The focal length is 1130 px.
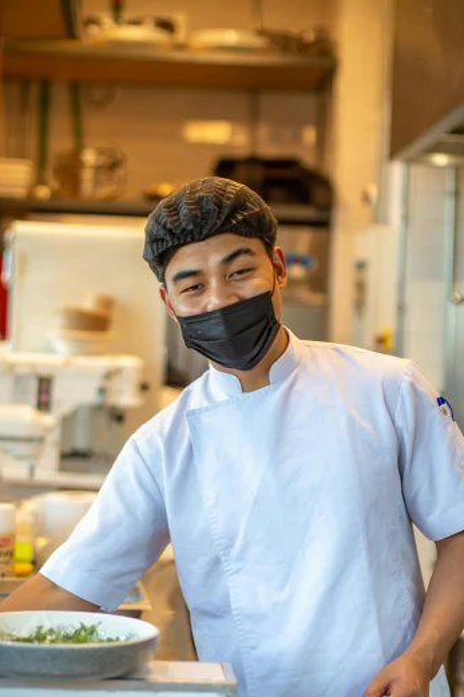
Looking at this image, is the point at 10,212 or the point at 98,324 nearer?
the point at 98,324

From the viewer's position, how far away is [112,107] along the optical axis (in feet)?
21.7

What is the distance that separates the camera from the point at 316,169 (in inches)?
259

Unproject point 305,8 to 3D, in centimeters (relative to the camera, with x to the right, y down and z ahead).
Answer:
(43, -197, 666)

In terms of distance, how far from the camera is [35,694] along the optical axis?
1.01 metres

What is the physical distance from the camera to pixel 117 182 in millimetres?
6007

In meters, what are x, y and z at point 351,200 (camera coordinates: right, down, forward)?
(0.61, -0.76, 5.86)

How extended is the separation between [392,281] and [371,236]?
37 cm

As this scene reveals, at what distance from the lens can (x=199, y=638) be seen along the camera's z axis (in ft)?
5.38

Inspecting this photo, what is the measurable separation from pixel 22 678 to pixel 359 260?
468 centimetres

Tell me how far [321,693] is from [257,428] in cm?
38

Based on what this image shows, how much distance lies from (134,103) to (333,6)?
49.7 inches

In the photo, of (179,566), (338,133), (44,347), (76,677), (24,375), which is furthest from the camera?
(338,133)

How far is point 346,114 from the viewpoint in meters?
5.86

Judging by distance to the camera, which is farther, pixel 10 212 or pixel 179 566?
pixel 10 212

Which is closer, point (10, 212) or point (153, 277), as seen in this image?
point (153, 277)

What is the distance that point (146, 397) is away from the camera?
3577mm

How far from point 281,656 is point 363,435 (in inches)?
12.9

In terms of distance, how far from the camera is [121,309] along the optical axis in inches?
146

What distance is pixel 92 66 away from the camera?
614 cm

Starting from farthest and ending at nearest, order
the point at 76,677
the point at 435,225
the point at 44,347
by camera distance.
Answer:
the point at 435,225
the point at 44,347
the point at 76,677

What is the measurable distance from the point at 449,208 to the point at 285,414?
134 inches

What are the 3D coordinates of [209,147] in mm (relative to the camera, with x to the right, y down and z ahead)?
(-132, -1167, 6648)
